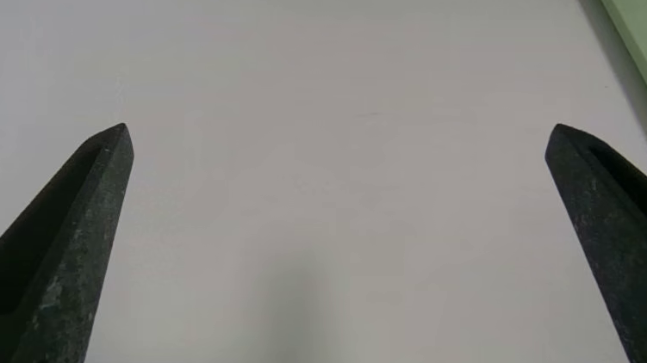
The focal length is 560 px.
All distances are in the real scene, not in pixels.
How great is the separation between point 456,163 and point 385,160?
34 mm

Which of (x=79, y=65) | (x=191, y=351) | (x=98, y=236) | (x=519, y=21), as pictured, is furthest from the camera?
(x=519, y=21)

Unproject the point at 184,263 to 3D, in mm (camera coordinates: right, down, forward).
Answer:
(-61, 36, 242)

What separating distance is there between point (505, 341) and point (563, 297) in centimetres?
3.4

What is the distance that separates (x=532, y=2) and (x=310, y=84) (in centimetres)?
15.4

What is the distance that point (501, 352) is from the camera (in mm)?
224

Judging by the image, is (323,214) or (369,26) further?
(369,26)

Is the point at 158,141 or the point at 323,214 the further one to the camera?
the point at 158,141

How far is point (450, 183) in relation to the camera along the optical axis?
26.8cm

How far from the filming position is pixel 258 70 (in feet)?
1.010

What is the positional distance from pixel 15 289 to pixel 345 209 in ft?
0.628

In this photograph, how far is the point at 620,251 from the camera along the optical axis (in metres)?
0.096

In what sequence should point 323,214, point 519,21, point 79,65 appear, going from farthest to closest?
point 519,21
point 79,65
point 323,214

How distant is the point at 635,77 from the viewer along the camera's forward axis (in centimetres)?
31.0

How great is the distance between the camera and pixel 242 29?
1.074 feet

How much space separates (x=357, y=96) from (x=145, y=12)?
14.7cm

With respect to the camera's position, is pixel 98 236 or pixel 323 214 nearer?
pixel 98 236

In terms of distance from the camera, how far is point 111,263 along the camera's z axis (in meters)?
0.241

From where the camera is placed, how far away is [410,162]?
0.275 meters

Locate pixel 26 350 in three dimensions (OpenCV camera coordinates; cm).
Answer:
(-3.8, 2.1, 6.9)

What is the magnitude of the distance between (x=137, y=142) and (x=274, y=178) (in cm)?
7.4

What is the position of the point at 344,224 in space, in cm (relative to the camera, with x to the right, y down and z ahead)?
(0.9, 1.9, 25.4)

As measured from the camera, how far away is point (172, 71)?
12.09 inches
